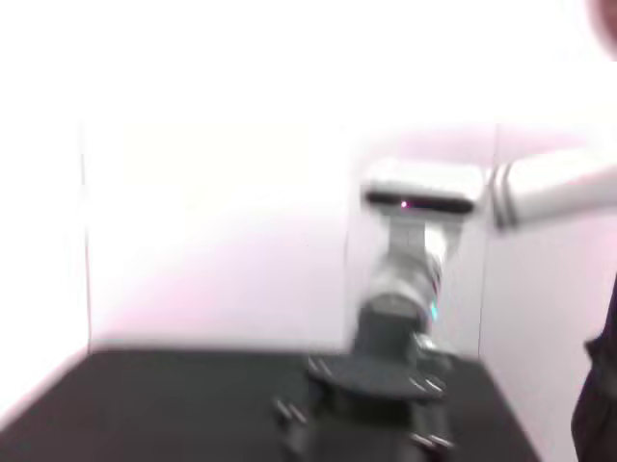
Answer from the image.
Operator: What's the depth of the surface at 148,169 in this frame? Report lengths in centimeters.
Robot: roughly 62.5 cm
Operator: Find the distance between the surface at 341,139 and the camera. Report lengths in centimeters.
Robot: roughly 61.5 cm
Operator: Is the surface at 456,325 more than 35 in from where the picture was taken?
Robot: no
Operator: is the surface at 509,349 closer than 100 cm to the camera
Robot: yes
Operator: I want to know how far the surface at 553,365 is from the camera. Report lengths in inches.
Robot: roughly 25.1 in
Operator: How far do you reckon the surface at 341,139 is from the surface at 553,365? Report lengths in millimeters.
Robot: roughly 333 mm
